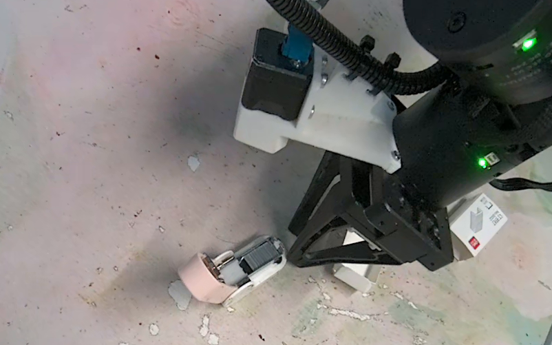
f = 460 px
Question: Calculate the distance from the spot at <39, 167> to the spot at <164, 201>. Give it in mm. Leave out the unit.
Answer: 89

Question: Depth to the spot at <164, 201>, please. Give it in mm. Leave out the unit.
Answer: 340

Question: How far back from the lens is the spot at <39, 167>, in mm? Leave out the unit.
Answer: 324

